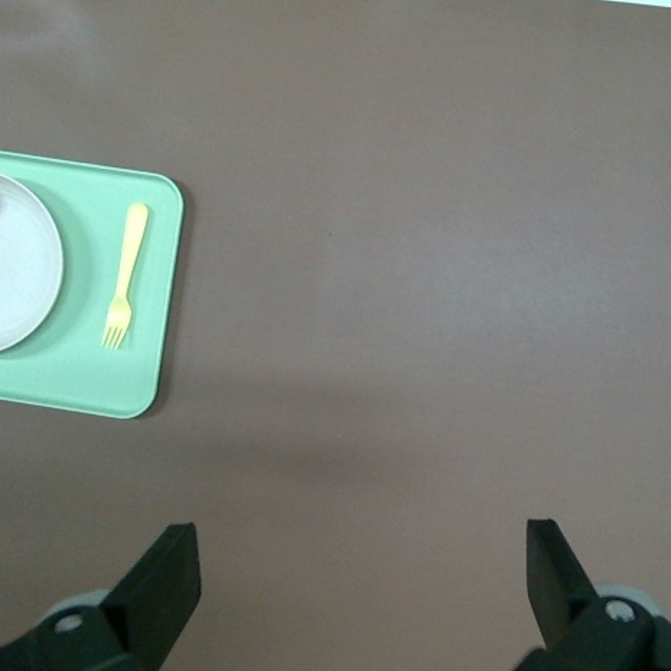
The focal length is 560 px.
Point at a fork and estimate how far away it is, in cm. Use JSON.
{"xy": [119, 310], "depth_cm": 60.3}
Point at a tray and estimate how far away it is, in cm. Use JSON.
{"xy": [61, 368], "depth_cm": 60.4}
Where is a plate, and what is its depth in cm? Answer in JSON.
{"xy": [0, 273], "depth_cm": 60.4}
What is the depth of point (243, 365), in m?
0.60
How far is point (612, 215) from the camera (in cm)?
59.6
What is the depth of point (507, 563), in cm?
59.8
